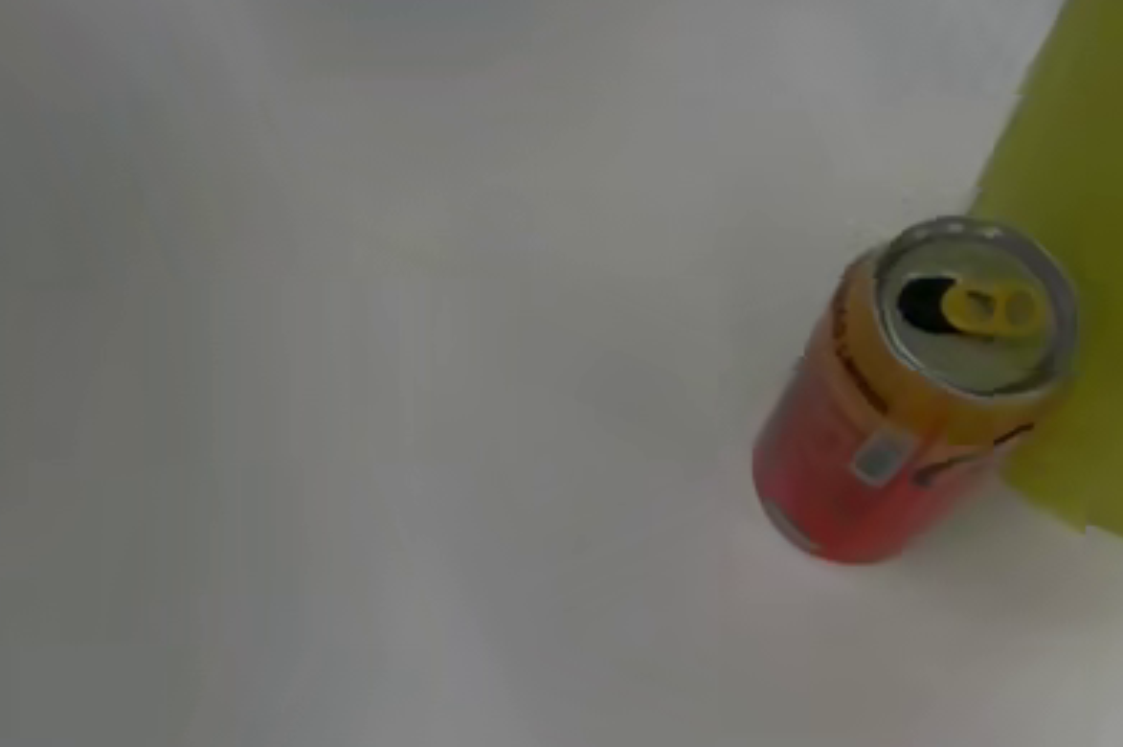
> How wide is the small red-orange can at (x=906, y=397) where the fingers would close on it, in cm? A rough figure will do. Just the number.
6
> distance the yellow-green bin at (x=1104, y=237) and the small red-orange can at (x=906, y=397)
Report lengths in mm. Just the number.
76
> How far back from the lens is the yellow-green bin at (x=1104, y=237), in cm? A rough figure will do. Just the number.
30
